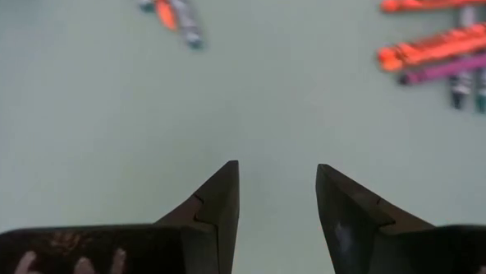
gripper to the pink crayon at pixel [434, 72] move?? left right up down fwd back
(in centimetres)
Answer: 12.0 to the right / 2.8 up / 9.8 forward
